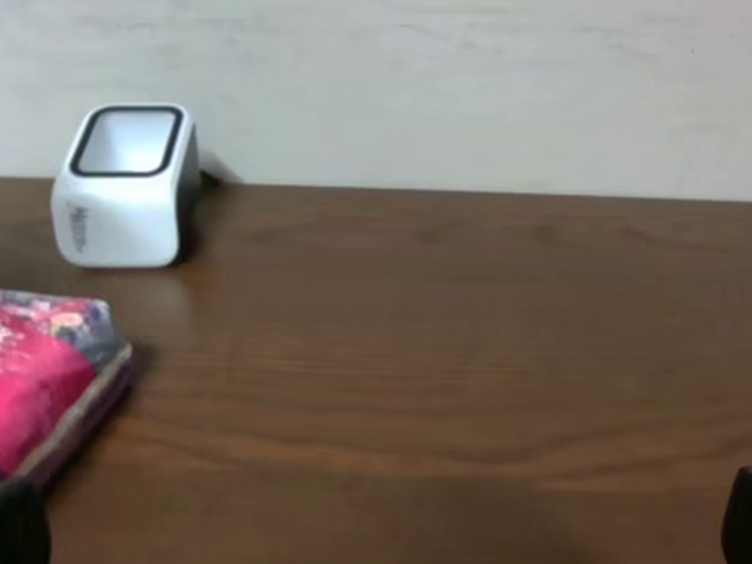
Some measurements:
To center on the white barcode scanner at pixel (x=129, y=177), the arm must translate left.
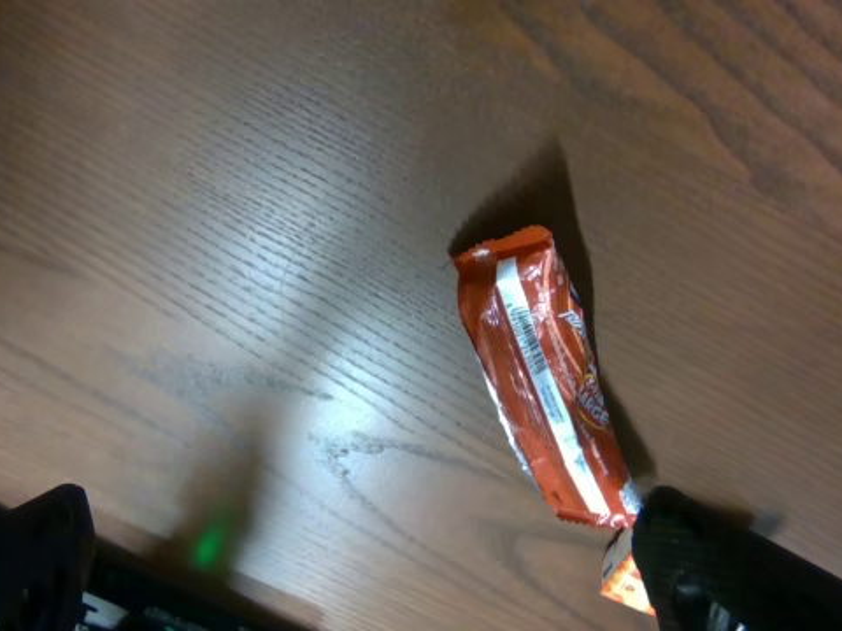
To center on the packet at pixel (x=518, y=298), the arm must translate right.
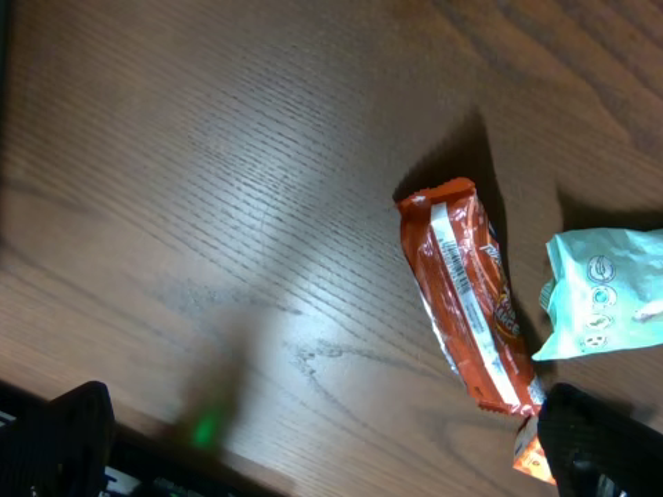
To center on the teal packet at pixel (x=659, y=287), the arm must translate right.
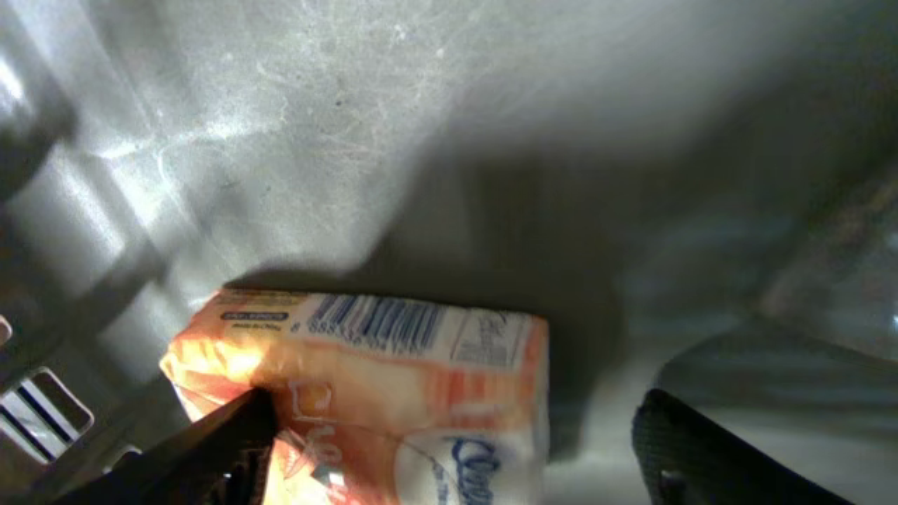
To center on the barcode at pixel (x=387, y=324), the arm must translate left.
